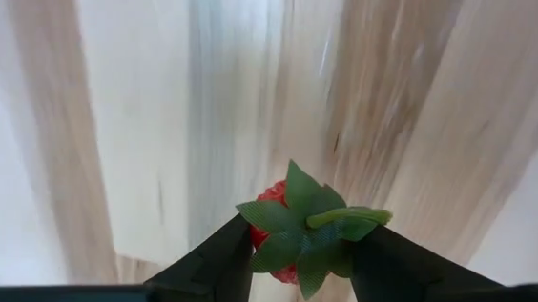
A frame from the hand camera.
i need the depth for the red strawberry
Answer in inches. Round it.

~4 inches

